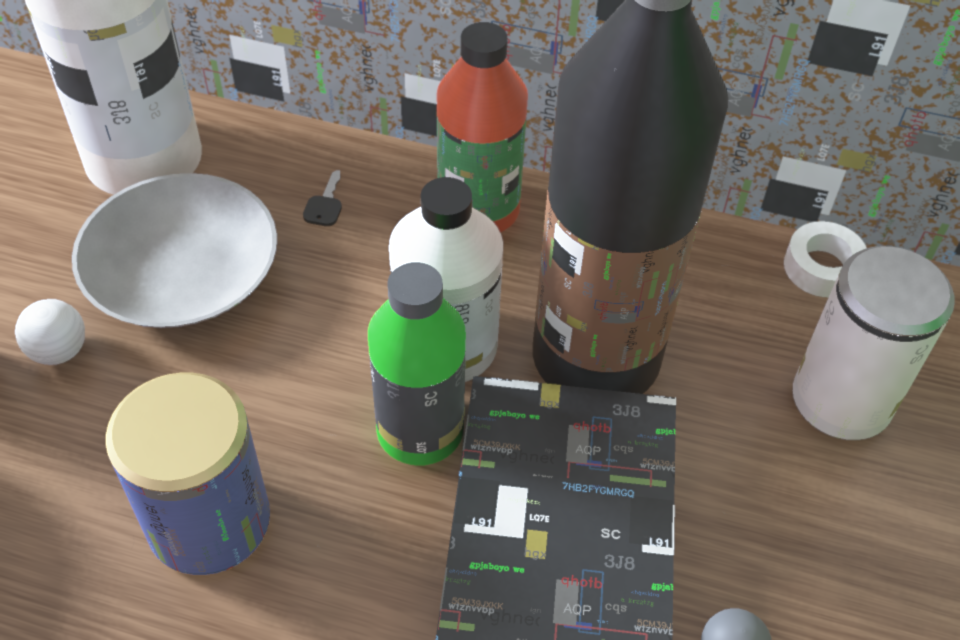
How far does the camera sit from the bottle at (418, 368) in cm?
Measured from the camera, the bottle at (418, 368) is 64.7 centimeters away.
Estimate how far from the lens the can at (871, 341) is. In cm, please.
From where the picture was taken, the can at (871, 341) is about 66.6 centimeters away.
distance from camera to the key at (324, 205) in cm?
From the viewpoint of this photo, the key at (324, 205) is 85.7 centimeters away.
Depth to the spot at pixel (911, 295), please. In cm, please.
The spot at pixel (911, 295) sits 66.5 centimeters from the camera.
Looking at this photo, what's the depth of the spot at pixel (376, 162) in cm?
The image puts the spot at pixel (376, 162) at a depth of 89.0 centimeters.
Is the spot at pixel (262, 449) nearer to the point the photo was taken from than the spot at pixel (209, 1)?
yes
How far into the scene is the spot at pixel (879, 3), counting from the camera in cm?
The estimated depth of the spot at pixel (879, 3) from the camera is 91.9 centimeters.
